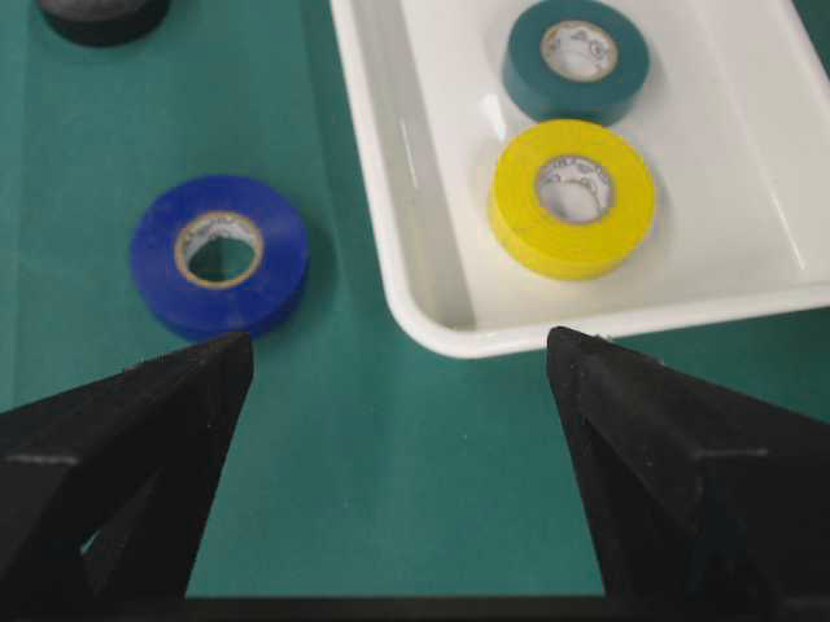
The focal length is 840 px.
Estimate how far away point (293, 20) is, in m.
0.433
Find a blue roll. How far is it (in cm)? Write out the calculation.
Pixel: (202, 210)
Endpoints: (131, 265), (308, 248)
Size in pixels = sqrt((308 - 131)**2 + (265 - 248)**2) = 178 px
Physical size ~ 7.4 cm
Depth = focal length * physical size / size in pixels = 840 * 7.4 / 178 = 34.9 cm
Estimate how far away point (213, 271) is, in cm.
37.1
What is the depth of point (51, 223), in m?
0.376
